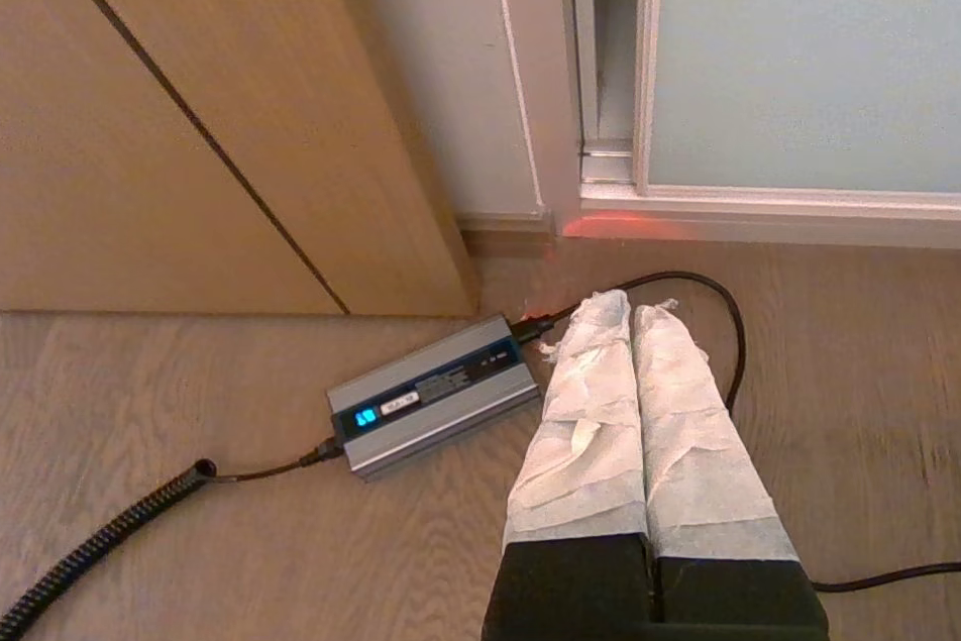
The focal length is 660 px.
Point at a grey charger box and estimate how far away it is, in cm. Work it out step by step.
Location: (419, 401)
Edge pixels: (338, 439), (522, 356)
Size in pixels = sqrt((522 - 338)^2 + (439 - 356)^2) = 202 px
Physical size ≈ 22.4 cm
Distance = focal length * physical size / size in pixels = 660 * 22.4 / 202 = 73.2 cm
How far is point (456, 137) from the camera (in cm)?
71.0
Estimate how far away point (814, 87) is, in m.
0.64
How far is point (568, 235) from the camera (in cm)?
87.8
